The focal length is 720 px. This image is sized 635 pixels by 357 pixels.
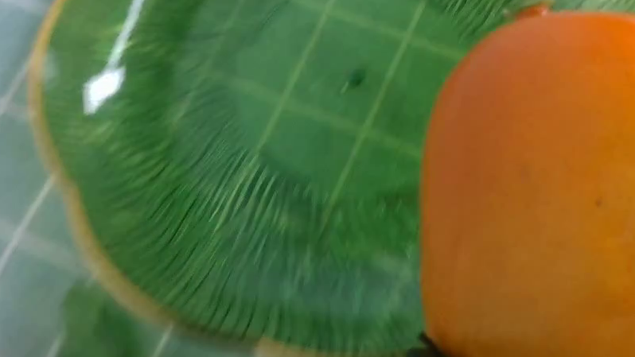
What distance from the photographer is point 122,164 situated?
284mm

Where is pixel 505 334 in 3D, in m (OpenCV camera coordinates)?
(0.026, 0.022, 0.098)

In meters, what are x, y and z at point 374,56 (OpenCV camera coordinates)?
(0.023, -0.049, 0.290)

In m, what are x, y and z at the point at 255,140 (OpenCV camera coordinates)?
(-0.024, -0.015, 0.286)

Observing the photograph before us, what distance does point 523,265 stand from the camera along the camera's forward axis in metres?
0.10

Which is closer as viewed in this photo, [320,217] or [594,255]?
[594,255]

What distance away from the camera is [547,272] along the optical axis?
0.10m

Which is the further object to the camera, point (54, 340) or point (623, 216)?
point (54, 340)

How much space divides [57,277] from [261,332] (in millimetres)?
96

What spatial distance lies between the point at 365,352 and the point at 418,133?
0.09 meters

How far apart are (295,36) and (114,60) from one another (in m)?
0.07

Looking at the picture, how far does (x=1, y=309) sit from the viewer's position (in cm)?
29.2

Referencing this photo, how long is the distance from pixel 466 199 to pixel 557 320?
0.02 m

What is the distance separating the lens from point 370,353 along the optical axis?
9.50 inches

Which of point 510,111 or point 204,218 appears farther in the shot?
point 204,218

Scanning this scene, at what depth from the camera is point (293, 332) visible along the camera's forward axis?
0.815 ft

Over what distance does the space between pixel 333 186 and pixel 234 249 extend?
0.04 meters

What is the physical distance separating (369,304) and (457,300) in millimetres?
148

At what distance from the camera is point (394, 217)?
10.36 inches

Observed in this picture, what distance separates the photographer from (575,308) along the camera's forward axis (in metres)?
0.09

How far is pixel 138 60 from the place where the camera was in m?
0.30
